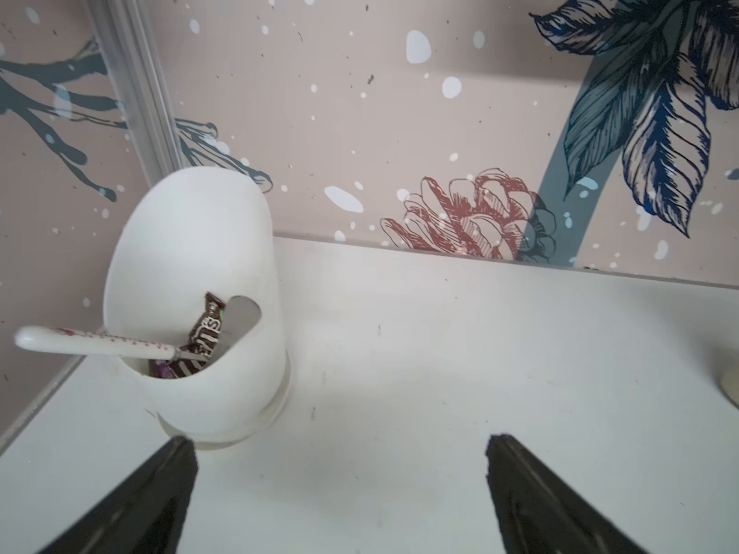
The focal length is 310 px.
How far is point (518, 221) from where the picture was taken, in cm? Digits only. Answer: 49.8
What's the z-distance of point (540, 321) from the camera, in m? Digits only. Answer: 0.399
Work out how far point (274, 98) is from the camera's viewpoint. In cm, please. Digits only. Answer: 41.2
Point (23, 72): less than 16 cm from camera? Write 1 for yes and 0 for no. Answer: 0
